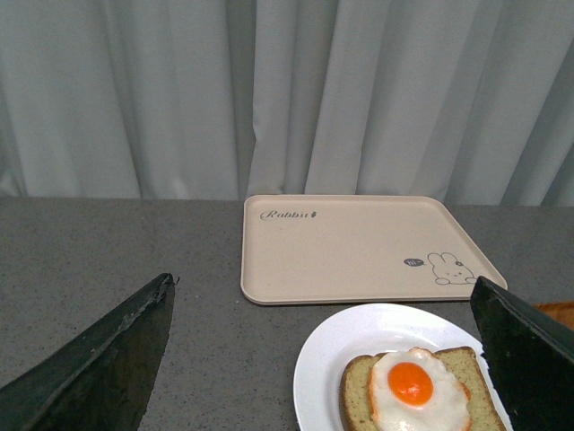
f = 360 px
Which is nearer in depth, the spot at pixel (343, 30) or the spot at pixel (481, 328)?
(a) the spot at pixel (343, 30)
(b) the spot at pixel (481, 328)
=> (b) the spot at pixel (481, 328)
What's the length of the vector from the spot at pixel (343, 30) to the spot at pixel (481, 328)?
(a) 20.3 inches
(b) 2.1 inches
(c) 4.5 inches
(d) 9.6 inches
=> (a) 20.3 inches
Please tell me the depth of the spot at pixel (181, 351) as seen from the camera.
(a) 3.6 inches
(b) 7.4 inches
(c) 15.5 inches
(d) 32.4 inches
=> (c) 15.5 inches
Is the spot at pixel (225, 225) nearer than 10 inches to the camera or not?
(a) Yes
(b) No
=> (b) No
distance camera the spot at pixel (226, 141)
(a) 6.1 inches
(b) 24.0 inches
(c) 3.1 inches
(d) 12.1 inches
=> (b) 24.0 inches
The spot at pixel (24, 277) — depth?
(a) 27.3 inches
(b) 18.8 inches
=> (b) 18.8 inches
